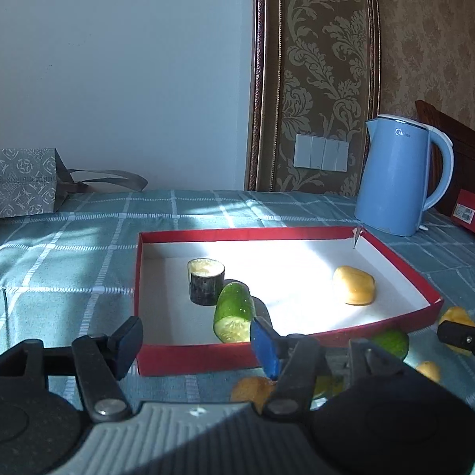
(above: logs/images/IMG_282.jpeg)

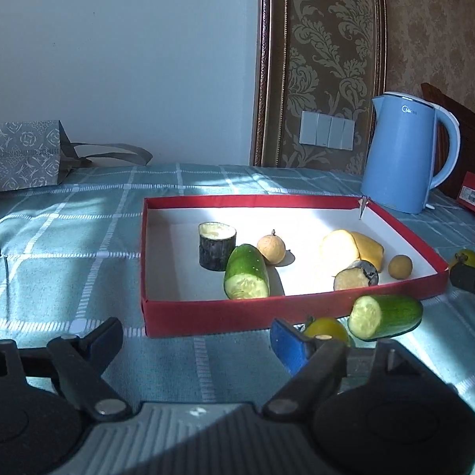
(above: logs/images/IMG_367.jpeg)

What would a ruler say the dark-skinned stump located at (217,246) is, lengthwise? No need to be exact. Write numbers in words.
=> five centimetres
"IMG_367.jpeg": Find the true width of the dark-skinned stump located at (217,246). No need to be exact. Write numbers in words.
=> three centimetres
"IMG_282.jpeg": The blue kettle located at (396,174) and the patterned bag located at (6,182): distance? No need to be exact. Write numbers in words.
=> seventy-four centimetres
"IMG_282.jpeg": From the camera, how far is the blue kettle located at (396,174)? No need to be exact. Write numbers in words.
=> forty-six centimetres
